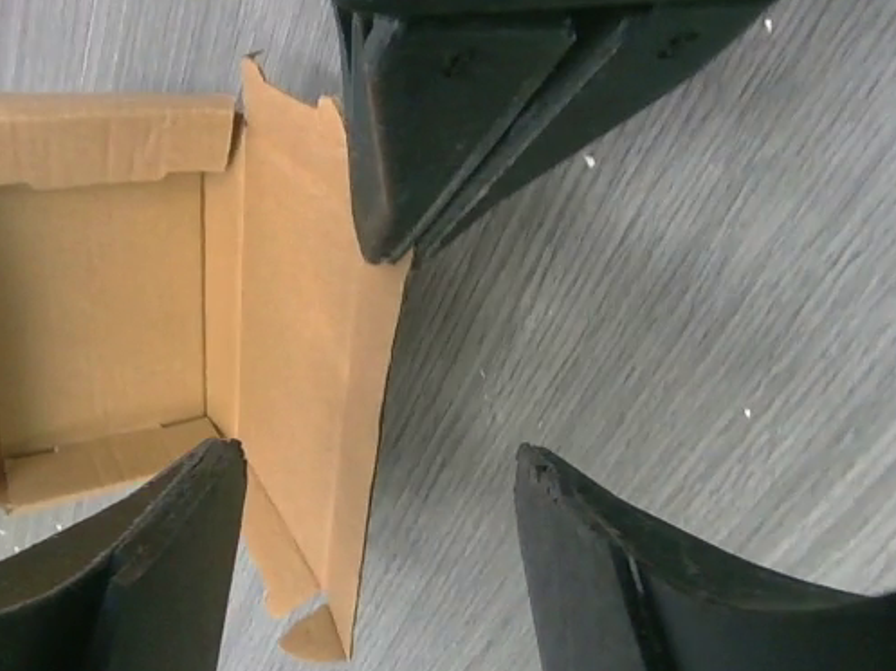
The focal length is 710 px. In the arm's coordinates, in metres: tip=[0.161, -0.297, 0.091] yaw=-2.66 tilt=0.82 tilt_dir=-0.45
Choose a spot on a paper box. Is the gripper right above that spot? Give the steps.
Paper box: at (159, 285)
Going straight down, the gripper lands at: (520, 377)
Offset right in the picture ~ -0.123 m
Offset up in the picture ~ 0.022 m
Picture right, in the arm's axes = (cos(yaw), sin(yaw)) = (cos(-2.66), sin(-2.66)) = (-0.886, -0.463)
Picture up, in the arm's axes = (-sin(yaw), cos(yaw)) = (0.463, -0.886)
Move = offset right * picture right + offset up * picture up = -0.123 * (-0.886, -0.463) + 0.022 * (0.463, -0.886) = (0.119, 0.037) m
Target = tip + move = (0.161, -0.297) + (0.119, 0.037) = (0.280, -0.260) m
Length of the move = sqrt(0.119**2 + 0.037**2) = 0.125 m
Lined up (within 0.02 m)? 0.125 >= 0.02, so no
